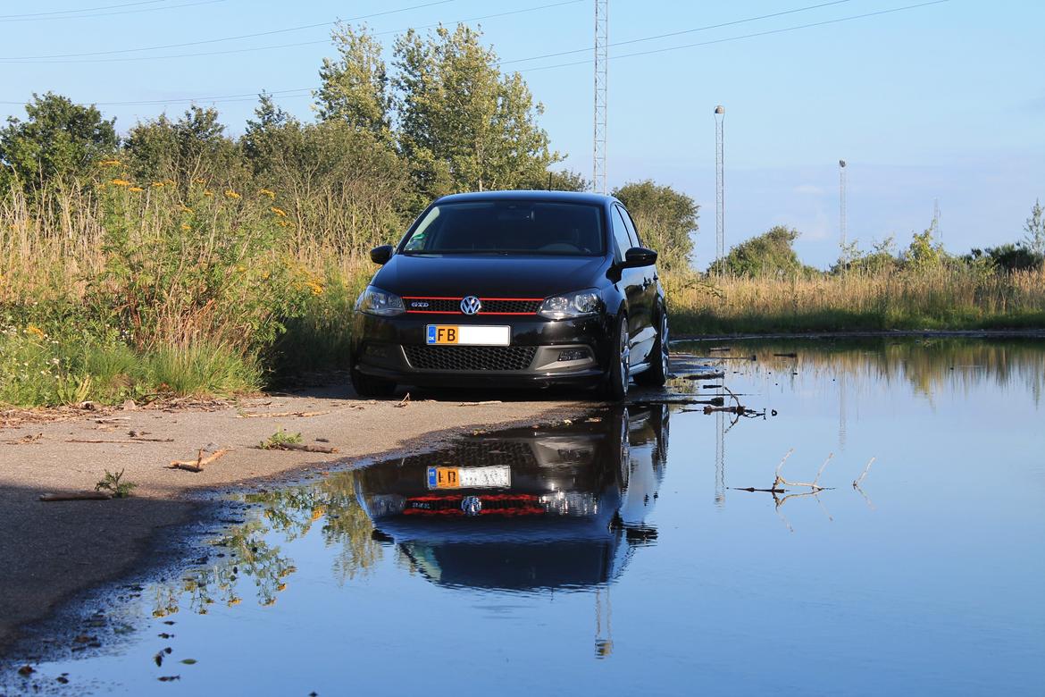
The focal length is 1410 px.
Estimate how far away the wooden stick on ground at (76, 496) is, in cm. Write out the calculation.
Endpoints: (39, 497), (112, 495)
Physical size ≈ 32.7 cm
Size in pixels = √((112 − 39)² + (497 − 495)²) = 73 px
Distance from the camera = focal length × physical size ÷ size in pixels = 1410 × 32.7 ÷ 73 = 631.6 cm
